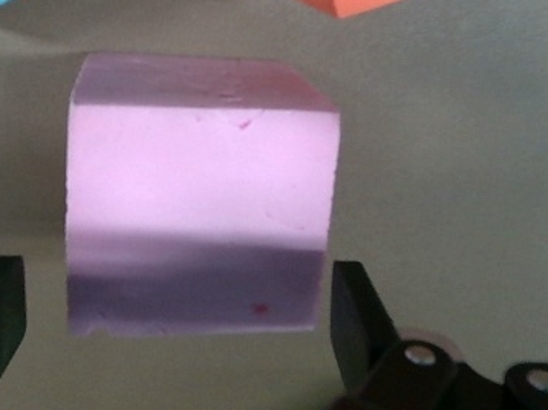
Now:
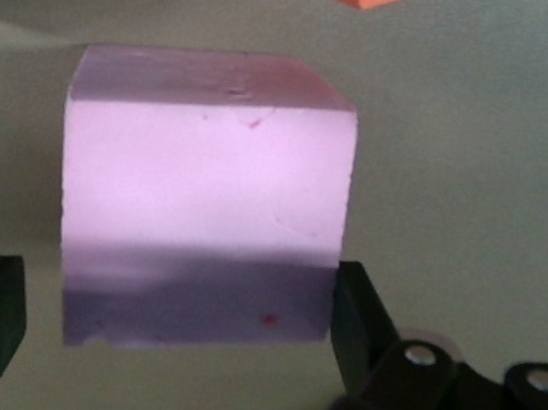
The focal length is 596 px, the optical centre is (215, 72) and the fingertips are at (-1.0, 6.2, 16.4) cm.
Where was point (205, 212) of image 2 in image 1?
[200, 208]
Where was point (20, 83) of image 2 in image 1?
[21, 88]
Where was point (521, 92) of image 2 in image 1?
[498, 95]
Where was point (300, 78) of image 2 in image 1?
[287, 82]
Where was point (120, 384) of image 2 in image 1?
[120, 373]
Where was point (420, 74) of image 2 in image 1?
[401, 78]
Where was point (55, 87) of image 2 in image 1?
[54, 92]
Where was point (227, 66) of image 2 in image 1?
[219, 71]
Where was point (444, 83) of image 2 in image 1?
[424, 87]
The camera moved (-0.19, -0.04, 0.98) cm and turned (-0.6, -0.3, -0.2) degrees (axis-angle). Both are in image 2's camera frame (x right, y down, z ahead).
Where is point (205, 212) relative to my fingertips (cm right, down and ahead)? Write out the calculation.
Match in image 1: (200, 208)
Lens distortion: small
Without the rotation = (200, 208) rotated by (0.6, 0.3, 0.2) degrees = (203, 201)
Parallax in y = 201 − 212 = -11 px
Pixels from centre = 201 − 72 = 129 px
Depth = (focal length × move down − pixels from centre × move ahead) / parallax = (596 × (-0.04) − 129 × 0.98) / (-11) = (-23.84 − 126.42) / (-11) = -150.26 / (-11) = 13.7 cm
Right of the camera = (x − centre x) × depth / focal length = (205 − 215) × 13.7 / 596 = -0.2 cm
Down from the camera = (y − centre y) × depth / focal length = (212 − 72) × 13.7 / 596 = 3.2 cm
Offset = (right, down, depth) − fingertips = (-0.2, 3.2, 13.7) − (-1.0, 6.2, 16.4) = (0.8, -3.0, -2.7) cm
Would closing now pinch that exact spot? no
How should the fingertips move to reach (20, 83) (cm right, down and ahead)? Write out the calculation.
Match in image 1: (21, 88)
Lens distortion: small
Without the rotation = (21, 88) rotated by (0.6, 0.3, 0.2) degrees = (24, 81)
Parallax in x = 24 − 20 = 4 px, too small to triangulate
Estimated depth ≈ 18.0 cm
Right of the camera = (x − centre x) × depth / focal length = (20 − 215) × 18.0 / 596 = -5.9 cm
Down from the camera = (y − centre y) × depth / focal length = (83 − 72) × 18.0 / 596 = 0.3 cm
Offset = (right, down, depth) − fingertips = (-5.9, 0.3, 18.0) − (-1.0, 6.2, 16.4) = (-4.9, -5.9, 1.6) cm
Would closing now pinch that exact spot? no
